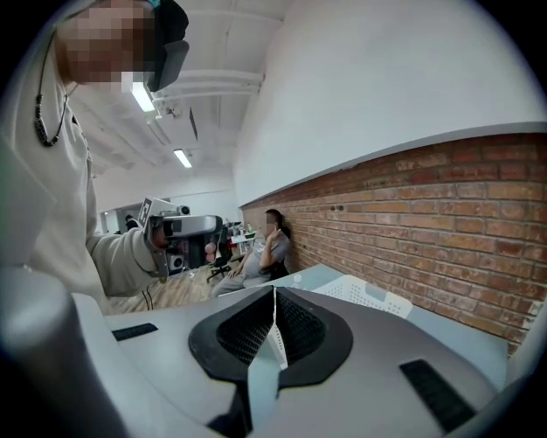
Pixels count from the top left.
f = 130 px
the surface at (363, 199) or the person at (266, 251) farther away	the person at (266, 251)
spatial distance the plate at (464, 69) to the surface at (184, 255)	can't see any plate
basket pixel	(371, 295)
